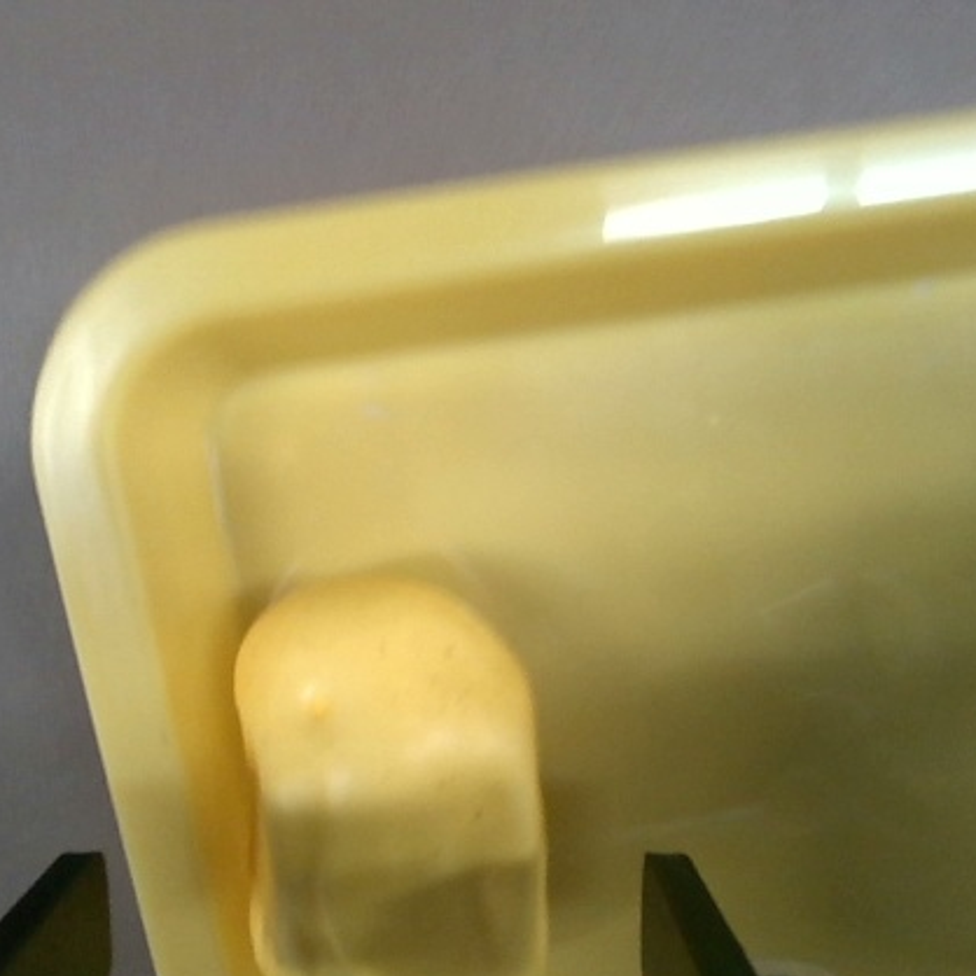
<question>Which way to the shallow rectangular yellow-orange plastic tray at (783, 437) from the tool tip, left or right?</question>
<answer>Right.</answer>
<question>What's the image-vertical offset of the shallow rectangular yellow-orange plastic tray at (783, 437) from the gripper's line in the wrist camera? Round it.</question>
<answer>Up 9 centimeters.</answer>
<question>Going 1.6 centimeters along the direction the fingers point: short of the shallow rectangular yellow-orange plastic tray at (783, 437) still?</question>
<answer>Yep.</answer>
